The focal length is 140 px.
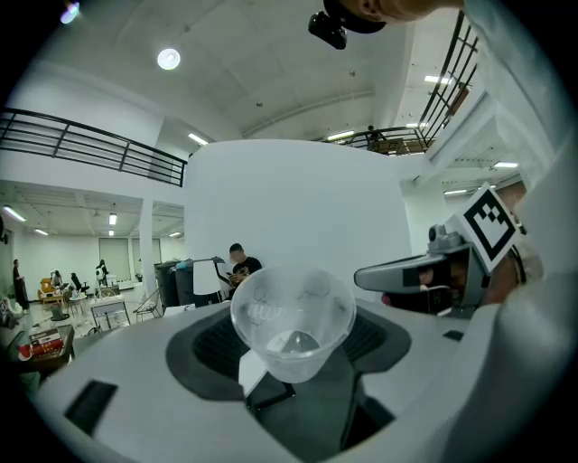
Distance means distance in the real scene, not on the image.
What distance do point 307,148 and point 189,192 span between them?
2.864 meters

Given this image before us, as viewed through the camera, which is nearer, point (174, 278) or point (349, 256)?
point (349, 256)

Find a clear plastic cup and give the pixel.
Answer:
(291, 321)

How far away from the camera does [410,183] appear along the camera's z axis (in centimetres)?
329.7

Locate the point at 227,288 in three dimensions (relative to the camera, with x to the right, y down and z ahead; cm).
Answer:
(-92.1, 81.5, 181.6)

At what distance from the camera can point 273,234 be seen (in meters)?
1.845

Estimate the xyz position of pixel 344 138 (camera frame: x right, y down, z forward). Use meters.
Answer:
(1.433, -2.468, 3.036)

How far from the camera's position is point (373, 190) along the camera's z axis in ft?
4.577

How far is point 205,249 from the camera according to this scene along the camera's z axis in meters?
2.394

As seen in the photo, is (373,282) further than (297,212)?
No

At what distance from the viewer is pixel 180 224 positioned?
5.092 meters

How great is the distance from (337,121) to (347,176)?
18.335 feet

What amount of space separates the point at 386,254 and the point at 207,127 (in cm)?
589.0

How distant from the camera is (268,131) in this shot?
5268mm

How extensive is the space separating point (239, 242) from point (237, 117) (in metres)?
5.591

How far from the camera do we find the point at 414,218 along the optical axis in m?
3.240

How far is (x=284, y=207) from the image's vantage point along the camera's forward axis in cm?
180.1

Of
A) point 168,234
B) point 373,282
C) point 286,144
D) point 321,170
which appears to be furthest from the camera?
point 168,234
